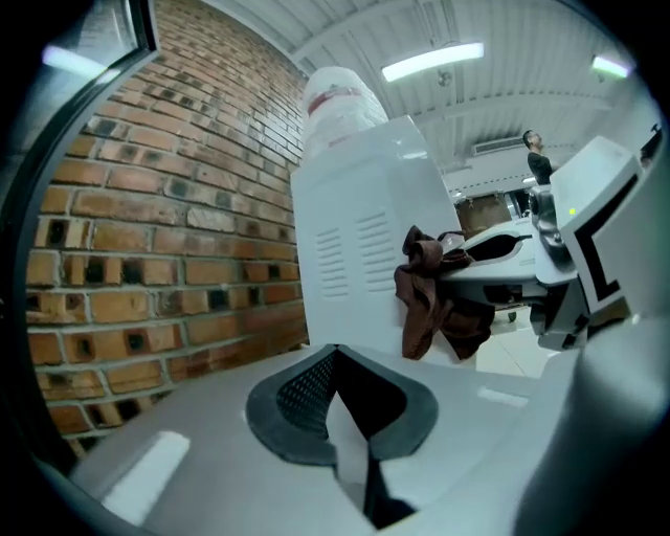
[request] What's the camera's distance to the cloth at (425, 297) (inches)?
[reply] 5.1 inches.
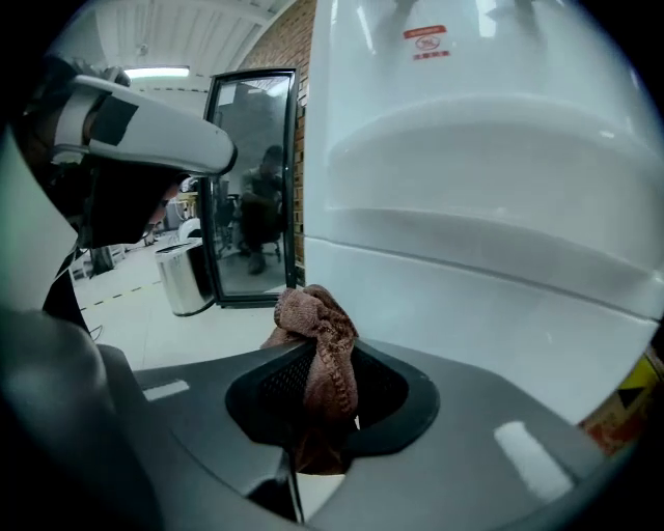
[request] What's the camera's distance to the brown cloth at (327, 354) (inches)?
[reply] 3.1 inches.
